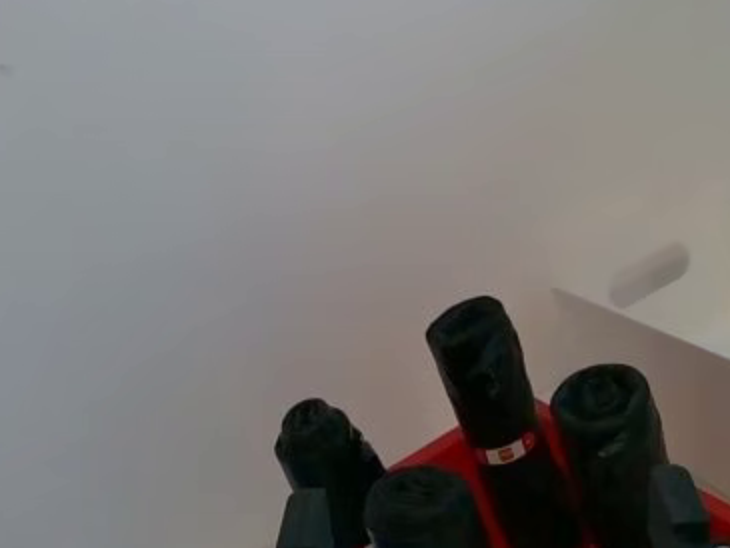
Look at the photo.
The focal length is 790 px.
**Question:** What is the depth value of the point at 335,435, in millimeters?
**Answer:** It's about 363 mm away.

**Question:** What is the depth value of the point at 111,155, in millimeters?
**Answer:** It's about 466 mm away.

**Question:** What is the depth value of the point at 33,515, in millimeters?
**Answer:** It's about 493 mm away.

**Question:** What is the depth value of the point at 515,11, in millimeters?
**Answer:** It's about 541 mm away.

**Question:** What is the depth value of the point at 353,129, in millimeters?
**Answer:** It's about 516 mm away.

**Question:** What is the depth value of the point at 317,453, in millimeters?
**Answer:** It's about 359 mm away.

